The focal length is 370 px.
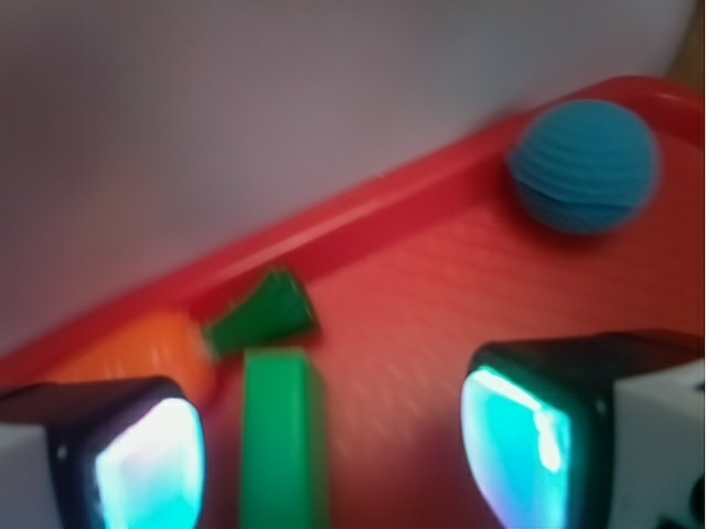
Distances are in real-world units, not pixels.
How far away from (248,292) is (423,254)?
2.34 inches

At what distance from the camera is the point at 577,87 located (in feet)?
0.440

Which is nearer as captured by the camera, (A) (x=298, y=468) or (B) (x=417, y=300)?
(A) (x=298, y=468)

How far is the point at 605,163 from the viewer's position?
98 mm

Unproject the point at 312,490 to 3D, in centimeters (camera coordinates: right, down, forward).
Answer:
(-0.5, 5.0, 8.1)

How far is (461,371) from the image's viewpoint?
107mm

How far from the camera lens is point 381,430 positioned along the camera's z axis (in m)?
0.102

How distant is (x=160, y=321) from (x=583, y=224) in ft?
0.421

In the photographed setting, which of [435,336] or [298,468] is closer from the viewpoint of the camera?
[298,468]

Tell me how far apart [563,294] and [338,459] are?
0.087 meters

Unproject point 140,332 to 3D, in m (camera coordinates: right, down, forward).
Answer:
(-0.055, 0.018, 0.102)

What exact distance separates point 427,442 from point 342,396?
2.7 cm

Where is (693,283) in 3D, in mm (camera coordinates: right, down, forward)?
(123, 5, 112)

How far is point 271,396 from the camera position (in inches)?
3.36

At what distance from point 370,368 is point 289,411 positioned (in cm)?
3.3

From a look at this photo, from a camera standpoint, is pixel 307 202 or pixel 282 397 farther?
pixel 307 202

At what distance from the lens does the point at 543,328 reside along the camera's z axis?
111 mm

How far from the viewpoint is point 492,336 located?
11.1cm

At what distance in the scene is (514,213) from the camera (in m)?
0.128

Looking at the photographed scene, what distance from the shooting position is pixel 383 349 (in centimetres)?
11.2

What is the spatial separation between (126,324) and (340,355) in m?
0.066
